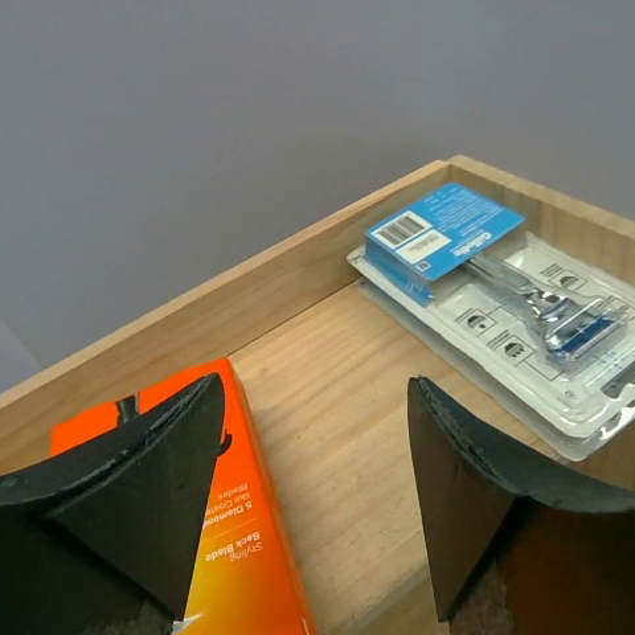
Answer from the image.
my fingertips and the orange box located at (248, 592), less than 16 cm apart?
Yes.
